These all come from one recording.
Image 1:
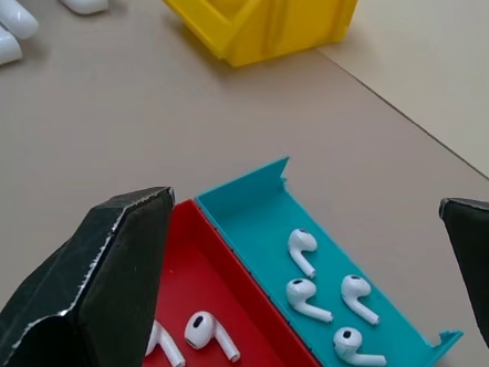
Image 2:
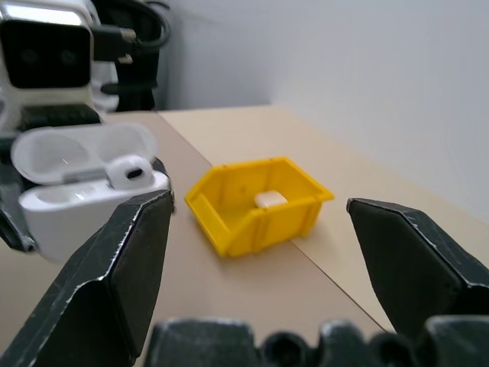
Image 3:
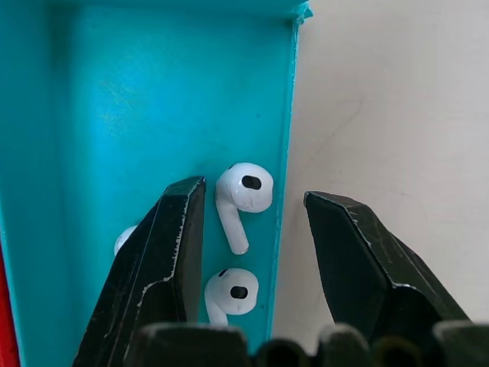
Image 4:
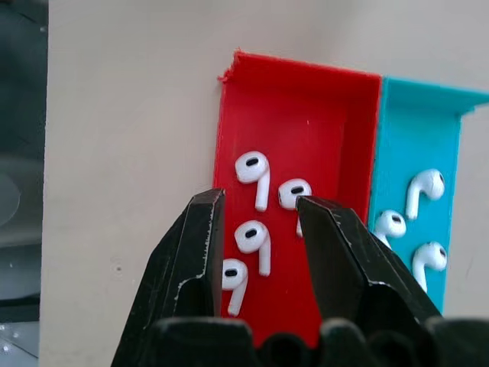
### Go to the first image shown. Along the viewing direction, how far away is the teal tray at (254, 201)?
approx. 28.1 centimeters

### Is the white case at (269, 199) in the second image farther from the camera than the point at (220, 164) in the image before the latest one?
yes

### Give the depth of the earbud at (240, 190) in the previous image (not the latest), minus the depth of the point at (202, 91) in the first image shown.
-25.6 centimeters

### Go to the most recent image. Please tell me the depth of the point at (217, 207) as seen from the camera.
approx. 8.1 centimeters

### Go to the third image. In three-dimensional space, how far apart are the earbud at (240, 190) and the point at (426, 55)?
approx. 7.5 centimeters

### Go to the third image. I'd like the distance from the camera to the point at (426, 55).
approx. 10.5 centimeters

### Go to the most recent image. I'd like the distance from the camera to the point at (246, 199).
approx. 15.3 centimeters

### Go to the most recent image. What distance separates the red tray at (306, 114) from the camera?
approx. 15.5 centimeters

